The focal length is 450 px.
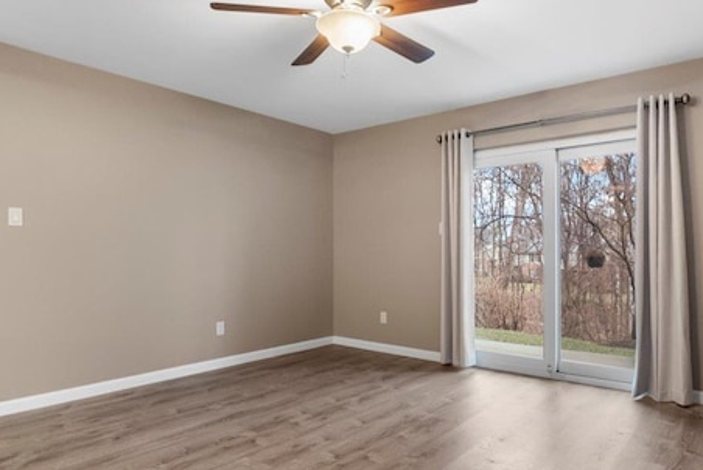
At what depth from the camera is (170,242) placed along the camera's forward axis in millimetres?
4221

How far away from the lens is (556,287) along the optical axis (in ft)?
12.7

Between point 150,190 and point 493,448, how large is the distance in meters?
3.41

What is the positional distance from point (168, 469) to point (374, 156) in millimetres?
3768

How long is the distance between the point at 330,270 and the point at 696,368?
3.79m

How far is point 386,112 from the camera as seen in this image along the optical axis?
4762mm

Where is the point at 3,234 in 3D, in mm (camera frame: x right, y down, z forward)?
(-2368, 7, 3378)

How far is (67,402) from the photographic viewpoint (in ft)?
11.6

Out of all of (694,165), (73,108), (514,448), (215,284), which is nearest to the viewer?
(514,448)

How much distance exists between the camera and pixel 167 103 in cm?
424

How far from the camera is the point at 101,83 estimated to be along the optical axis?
3865 mm

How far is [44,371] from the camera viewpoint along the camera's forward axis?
137 inches

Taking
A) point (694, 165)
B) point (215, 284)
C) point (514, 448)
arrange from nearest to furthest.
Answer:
point (514, 448), point (694, 165), point (215, 284)

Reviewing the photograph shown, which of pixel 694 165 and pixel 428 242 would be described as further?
pixel 428 242

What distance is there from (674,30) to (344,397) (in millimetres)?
3406

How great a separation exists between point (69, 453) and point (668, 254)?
410 cm

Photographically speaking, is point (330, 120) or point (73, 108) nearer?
point (73, 108)

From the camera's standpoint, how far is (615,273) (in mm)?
3592

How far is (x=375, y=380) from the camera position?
3929 mm

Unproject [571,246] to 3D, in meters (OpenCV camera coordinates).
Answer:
(1.95, 0.10, 3.83)

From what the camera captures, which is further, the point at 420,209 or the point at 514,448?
the point at 420,209

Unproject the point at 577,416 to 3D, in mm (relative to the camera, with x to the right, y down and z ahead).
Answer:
(1557, 1245, 2912)

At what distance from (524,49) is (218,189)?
2991mm
